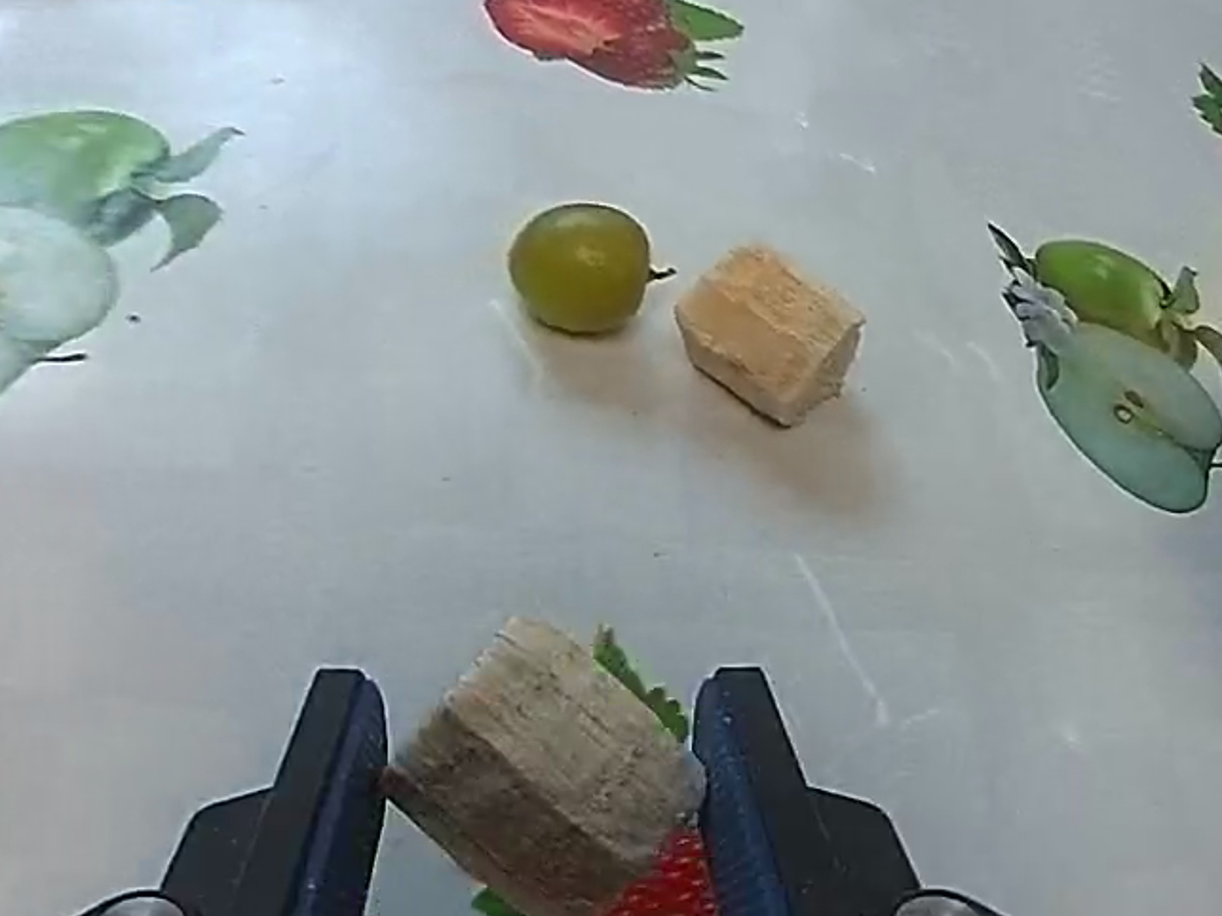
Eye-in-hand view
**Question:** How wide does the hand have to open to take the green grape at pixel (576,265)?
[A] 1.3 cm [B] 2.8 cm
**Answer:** B

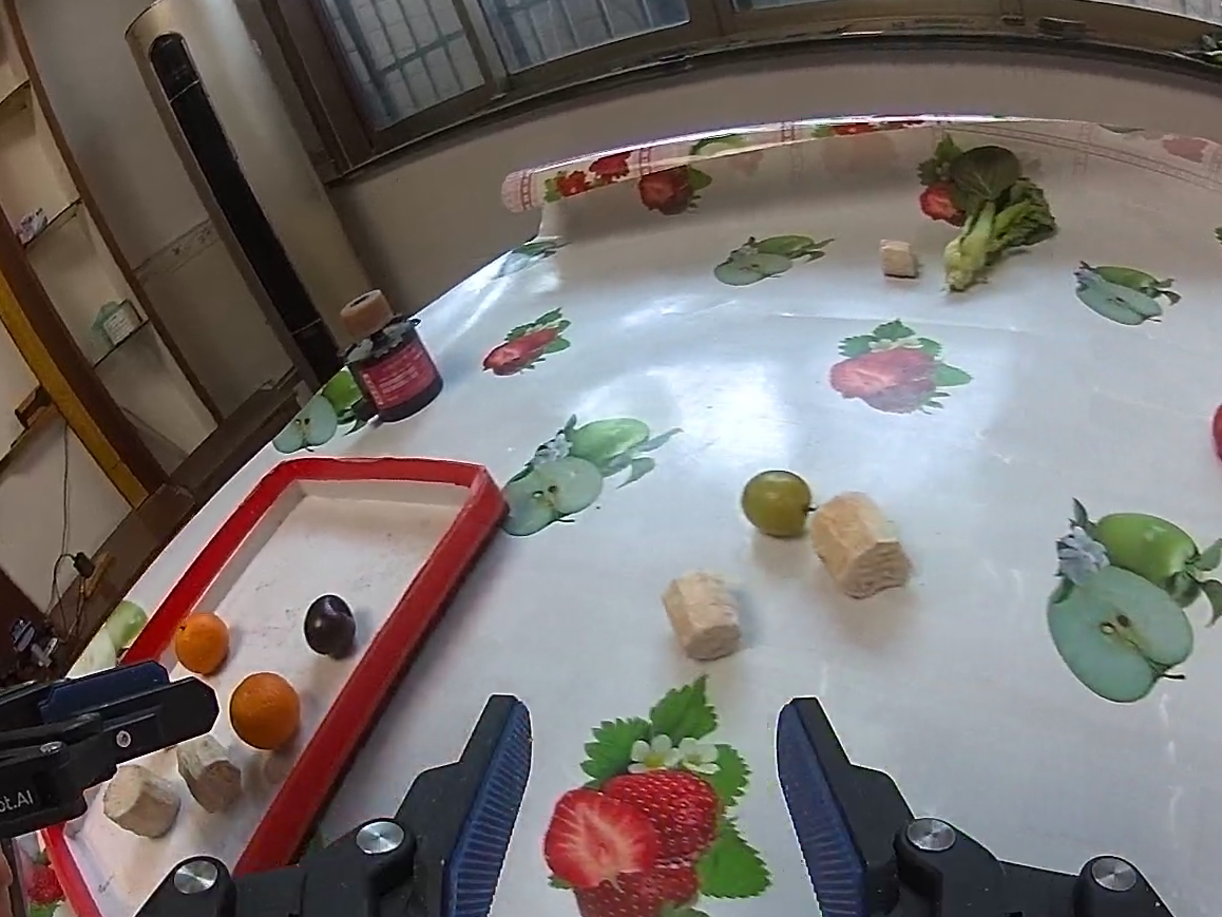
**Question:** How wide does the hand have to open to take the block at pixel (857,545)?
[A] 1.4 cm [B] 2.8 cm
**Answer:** B

